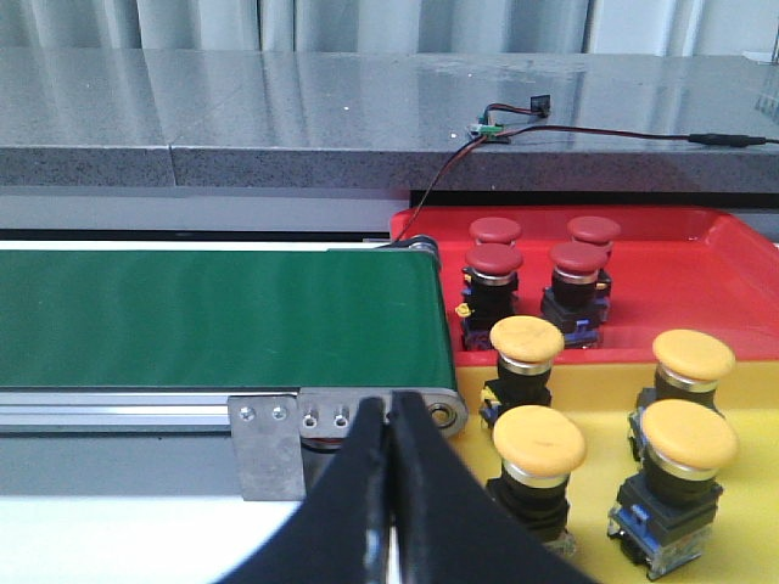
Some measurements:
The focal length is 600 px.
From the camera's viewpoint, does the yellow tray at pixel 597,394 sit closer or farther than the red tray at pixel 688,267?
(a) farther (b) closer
b
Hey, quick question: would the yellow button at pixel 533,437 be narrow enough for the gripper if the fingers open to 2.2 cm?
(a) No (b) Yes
a
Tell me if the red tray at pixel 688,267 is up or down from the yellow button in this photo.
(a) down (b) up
b
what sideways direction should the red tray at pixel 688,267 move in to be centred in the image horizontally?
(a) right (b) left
b
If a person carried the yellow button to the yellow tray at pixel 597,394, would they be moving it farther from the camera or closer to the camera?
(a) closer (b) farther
b
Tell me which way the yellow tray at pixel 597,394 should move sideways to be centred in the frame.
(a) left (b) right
a
